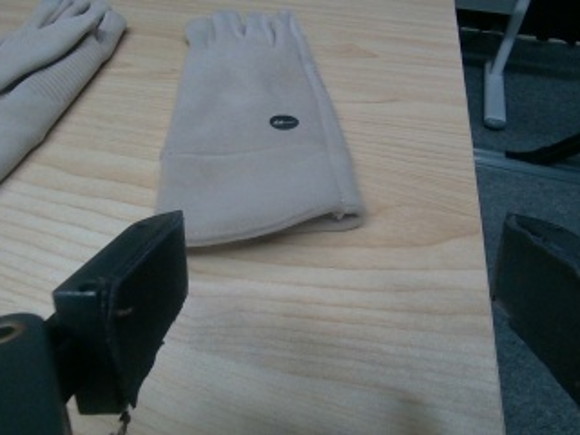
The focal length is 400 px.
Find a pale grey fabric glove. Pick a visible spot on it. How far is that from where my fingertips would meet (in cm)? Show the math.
Where the fingertips would meet: at (331, 240), depth ≈ 11.2 cm
Pale grey fabric glove: at (256, 178), depth ≈ 17.0 cm
Forward = object depth − fingertip depth = 17.0 − 11.2 = 5.8 cm
Right of the fingertips ≈ -2.8 cm
Down from the fingertips ≈ -2.3 cm
Distance = √(forward² + right² + down²) = √(5.8² + (-2.8)² + (-2.3)²) = 6.8 cm
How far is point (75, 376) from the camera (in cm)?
6.4
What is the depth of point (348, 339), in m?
0.130
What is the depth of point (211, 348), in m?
0.127
